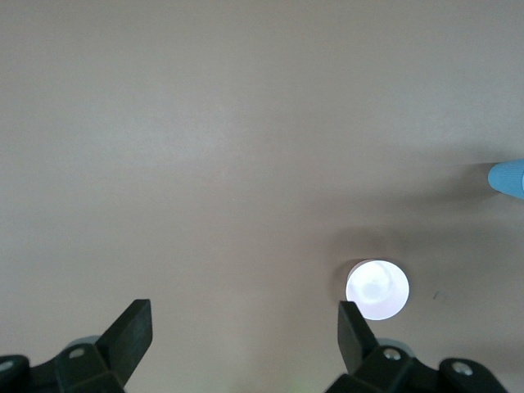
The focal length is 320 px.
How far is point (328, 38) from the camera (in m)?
0.585
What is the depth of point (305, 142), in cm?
61.1
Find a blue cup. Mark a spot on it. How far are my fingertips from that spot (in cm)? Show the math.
Where the fingertips would meet: at (244, 320), depth ≈ 16.4 cm
Blue cup: at (506, 175), depth ≈ 54.7 cm
Forward = object depth - fingertip depth = 54.7 - 16.4 = 38.3 cm
Right of the fingertips ≈ 43.1 cm
Down from the fingertips ≈ -10.5 cm
Distance = √(forward² + right² + down²) = √(38.3² + 43.1² + (-10.5)²) = 58.6 cm
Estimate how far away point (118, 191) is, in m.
0.641
